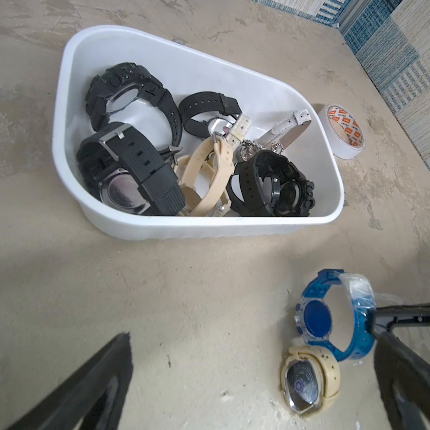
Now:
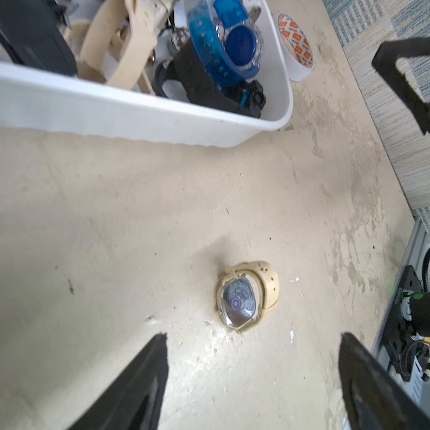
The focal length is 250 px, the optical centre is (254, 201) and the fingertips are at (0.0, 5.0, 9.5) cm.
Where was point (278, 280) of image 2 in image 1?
[339, 369]
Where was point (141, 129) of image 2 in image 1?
[221, 233]
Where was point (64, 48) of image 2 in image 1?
[179, 193]
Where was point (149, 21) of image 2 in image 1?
[229, 155]
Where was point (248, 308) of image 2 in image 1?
[310, 393]
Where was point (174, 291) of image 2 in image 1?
[244, 369]
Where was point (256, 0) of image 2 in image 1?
[306, 115]
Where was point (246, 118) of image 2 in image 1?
[301, 218]
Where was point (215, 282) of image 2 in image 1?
[279, 361]
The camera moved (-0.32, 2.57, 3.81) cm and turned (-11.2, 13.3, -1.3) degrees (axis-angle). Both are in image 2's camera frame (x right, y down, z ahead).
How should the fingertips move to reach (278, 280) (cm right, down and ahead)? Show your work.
Same point in image 1: (339, 369)
Lens distortion: small, but non-square pixels can throw off triangulation
Depth ≈ 17.4 cm
Right of the camera ≈ 1.7 cm
Down from the camera ≈ 5.1 cm
Offset = (right, down, depth) − fingertips = (1.7, 5.1, 17.4) − (0.0, 5.0, 9.5) = (1.7, 0.1, 7.9) cm
Is that point where the fingertips would close? no
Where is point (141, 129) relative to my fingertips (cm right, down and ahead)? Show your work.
Same point in image 1: (221, 233)
Lens distortion: small, but non-square pixels can throw off triangulation
Depth ≈ 15.2 cm
Right of the camera ≈ -6.9 cm
Down from the camera ≈ -4.1 cm
Offset = (right, down, depth) − fingertips = (-6.9, -4.1, 15.2) − (0.0, 5.0, 9.5) = (-6.9, -9.1, 5.7) cm
Is that point where the fingertips would close? no
